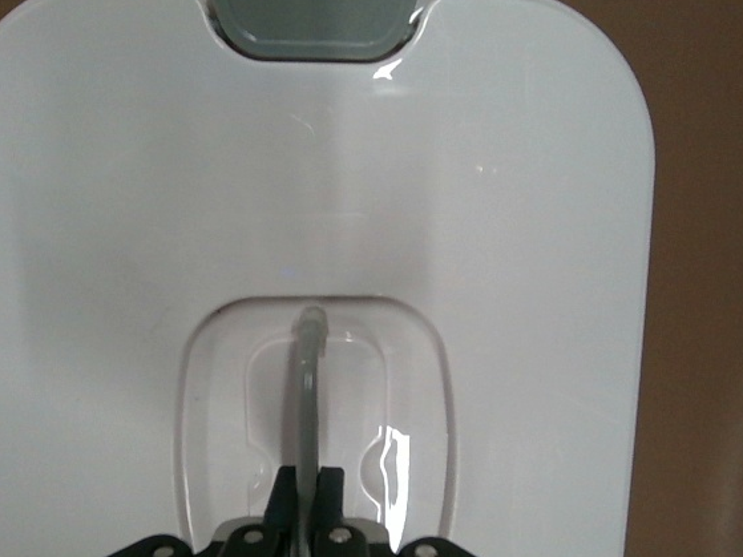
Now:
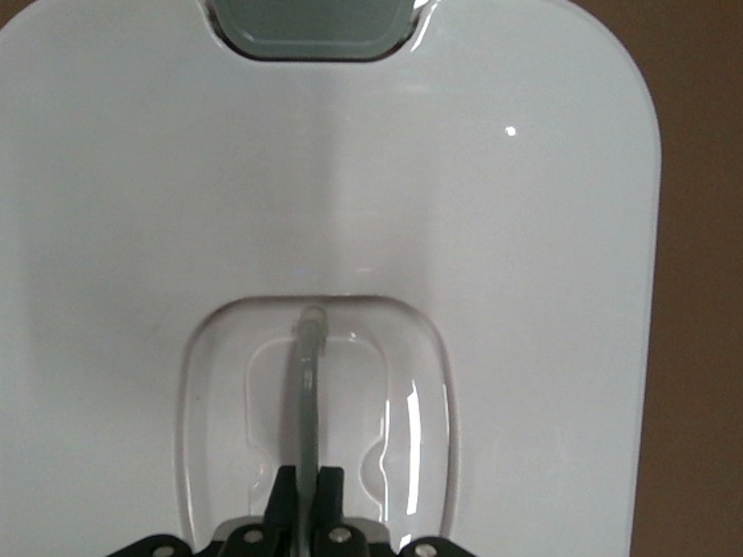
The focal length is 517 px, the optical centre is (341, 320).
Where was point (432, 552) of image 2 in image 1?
on the gripper
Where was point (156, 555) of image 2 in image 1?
on the gripper
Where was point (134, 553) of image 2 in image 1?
on the gripper
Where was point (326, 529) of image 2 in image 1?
on the gripper
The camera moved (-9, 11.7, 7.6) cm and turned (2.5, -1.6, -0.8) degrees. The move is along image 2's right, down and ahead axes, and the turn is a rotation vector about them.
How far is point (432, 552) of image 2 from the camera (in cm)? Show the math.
Match in image 1: it moves with the camera, so can't triangulate
Estimated depth ≈ 10.9 cm
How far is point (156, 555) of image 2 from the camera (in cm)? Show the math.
Match in image 1: it moves with the camera, so can't triangulate
Estimated depth ≈ 10.9 cm
